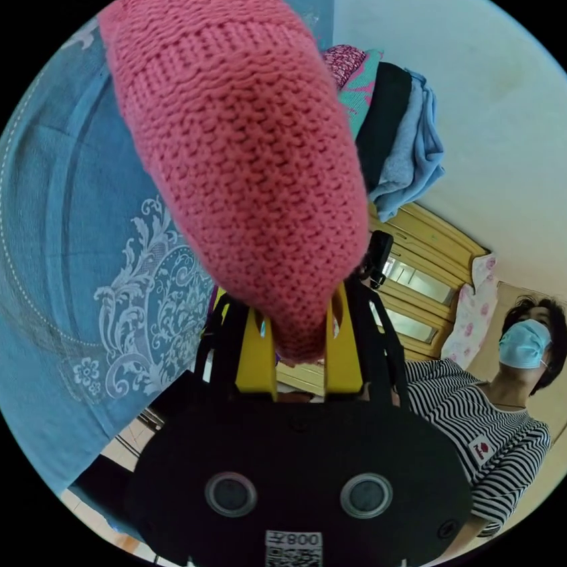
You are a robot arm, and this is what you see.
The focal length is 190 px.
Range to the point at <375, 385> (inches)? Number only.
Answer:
2.4
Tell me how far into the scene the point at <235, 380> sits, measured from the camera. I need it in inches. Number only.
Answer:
2.6
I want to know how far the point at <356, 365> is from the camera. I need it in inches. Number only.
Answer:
2.7
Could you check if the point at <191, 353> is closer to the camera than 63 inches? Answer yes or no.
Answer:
Yes.
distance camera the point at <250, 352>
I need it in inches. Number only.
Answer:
3.0
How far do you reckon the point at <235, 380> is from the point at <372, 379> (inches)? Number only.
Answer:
2.1
